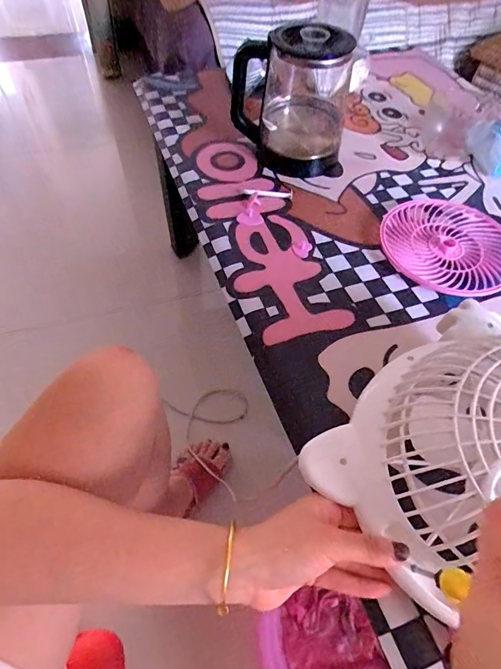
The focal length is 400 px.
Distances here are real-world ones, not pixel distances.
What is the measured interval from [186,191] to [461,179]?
0.449m

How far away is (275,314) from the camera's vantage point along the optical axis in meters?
0.493

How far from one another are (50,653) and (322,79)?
814 mm

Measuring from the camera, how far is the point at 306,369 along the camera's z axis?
0.450m

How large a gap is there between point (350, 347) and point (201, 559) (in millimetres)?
279

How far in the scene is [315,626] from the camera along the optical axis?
65.6cm

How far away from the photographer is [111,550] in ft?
0.972

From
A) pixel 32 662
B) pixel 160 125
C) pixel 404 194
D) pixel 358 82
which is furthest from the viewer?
pixel 358 82

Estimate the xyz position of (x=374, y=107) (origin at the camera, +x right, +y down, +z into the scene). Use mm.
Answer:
(247, -451, 797)

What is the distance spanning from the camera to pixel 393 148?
0.712m

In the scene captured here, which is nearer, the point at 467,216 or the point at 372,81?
the point at 467,216

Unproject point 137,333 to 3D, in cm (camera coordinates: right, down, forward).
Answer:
(-26.9, -0.3, 94.9)

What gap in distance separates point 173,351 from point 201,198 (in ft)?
1.370

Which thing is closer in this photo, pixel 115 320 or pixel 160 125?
pixel 160 125

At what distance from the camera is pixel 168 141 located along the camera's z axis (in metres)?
0.706

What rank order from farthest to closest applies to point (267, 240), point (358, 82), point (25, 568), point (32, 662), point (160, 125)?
point (358, 82), point (160, 125), point (267, 240), point (32, 662), point (25, 568)

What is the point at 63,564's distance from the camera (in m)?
0.295

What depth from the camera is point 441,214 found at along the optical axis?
597mm

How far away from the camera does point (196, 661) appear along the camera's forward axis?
2.123ft

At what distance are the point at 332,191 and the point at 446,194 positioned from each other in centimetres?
18.5

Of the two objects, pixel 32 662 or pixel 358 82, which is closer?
pixel 32 662

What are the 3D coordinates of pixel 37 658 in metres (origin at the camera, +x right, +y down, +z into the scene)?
(-0.186, 0.284, 0.351)

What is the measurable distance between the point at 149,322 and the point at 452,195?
67.7cm
